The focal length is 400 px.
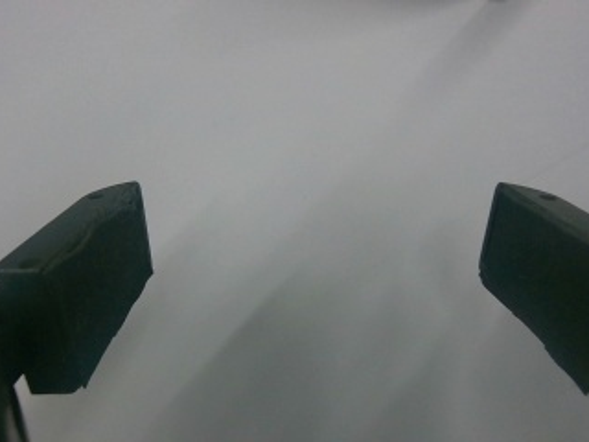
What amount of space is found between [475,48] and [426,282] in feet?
0.41

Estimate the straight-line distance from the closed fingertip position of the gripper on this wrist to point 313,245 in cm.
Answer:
3.3

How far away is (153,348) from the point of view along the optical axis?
5.02 inches

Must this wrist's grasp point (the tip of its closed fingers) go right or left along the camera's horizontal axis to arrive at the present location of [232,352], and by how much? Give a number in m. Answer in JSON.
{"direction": "left", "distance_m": 0.023}

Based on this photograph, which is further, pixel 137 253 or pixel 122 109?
pixel 122 109

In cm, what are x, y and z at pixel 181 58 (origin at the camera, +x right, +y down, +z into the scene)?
(-5.7, -8.2, 20.0)

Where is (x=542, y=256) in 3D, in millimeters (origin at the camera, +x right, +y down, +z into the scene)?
(48, 7, 78)

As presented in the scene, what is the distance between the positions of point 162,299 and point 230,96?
9.7 cm

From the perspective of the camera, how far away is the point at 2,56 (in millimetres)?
215

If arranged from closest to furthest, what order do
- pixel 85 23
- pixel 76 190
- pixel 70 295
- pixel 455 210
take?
pixel 70 295 < pixel 455 210 < pixel 76 190 < pixel 85 23

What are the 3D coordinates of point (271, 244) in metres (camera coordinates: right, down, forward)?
(-0.008, 0.008, 0.140)

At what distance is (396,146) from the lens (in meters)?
0.16

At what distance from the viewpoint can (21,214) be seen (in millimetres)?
158

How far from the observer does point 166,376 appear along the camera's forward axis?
12.3cm

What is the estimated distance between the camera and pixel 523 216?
3.28 inches

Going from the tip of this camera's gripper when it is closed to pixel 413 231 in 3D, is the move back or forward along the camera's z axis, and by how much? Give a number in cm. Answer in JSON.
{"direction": "forward", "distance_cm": 3.0}

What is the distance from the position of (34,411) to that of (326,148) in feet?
0.44

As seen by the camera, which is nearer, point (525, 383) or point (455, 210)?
point (525, 383)

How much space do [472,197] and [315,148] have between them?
0.06m

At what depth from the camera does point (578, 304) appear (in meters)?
0.07

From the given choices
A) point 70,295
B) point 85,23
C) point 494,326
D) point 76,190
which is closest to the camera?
point 70,295

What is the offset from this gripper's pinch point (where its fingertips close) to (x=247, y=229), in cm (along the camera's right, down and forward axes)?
(-2.1, 0.8, 3.7)

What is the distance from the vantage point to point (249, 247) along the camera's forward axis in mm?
141

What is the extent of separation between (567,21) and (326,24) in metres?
0.12

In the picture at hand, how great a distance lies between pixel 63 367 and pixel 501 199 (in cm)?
9.4

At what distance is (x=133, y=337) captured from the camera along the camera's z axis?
131 mm
